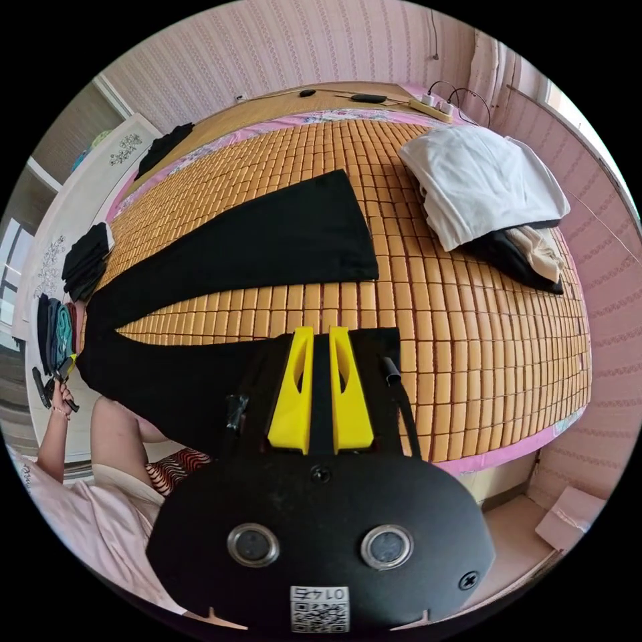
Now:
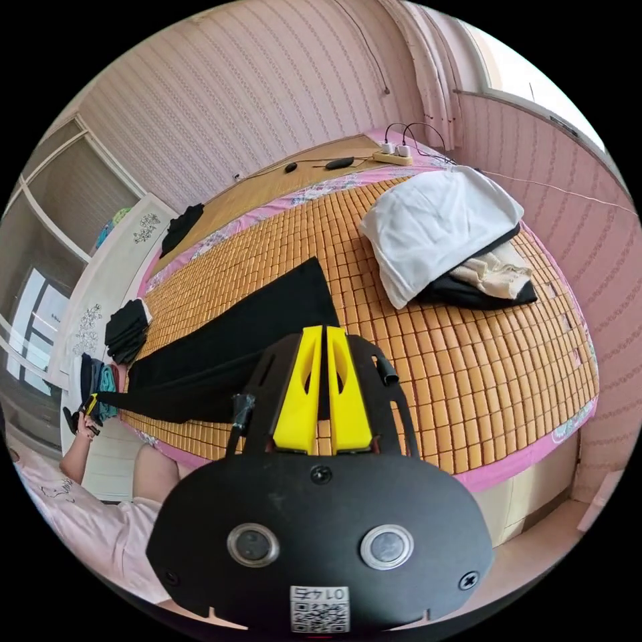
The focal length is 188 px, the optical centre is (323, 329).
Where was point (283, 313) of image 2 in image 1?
[283, 229]
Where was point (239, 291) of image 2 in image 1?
[222, 202]
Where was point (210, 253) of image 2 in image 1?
[192, 166]
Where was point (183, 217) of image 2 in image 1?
[168, 136]
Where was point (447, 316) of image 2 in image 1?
[489, 277]
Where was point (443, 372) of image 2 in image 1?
[483, 341]
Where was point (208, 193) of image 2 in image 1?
[201, 113]
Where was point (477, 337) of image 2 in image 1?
[513, 309]
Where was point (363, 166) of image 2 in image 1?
[396, 108]
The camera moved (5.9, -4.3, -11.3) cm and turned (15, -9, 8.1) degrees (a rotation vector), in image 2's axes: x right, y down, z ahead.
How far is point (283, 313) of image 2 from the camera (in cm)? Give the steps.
In image 1: (283, 229)
Lens distortion: too large to triangulate
Depth by eye ≈ 45.8 cm
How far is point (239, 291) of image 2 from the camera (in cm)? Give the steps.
In image 1: (222, 202)
Lens distortion: too large to triangulate
Depth by eye ≈ 57.0 cm
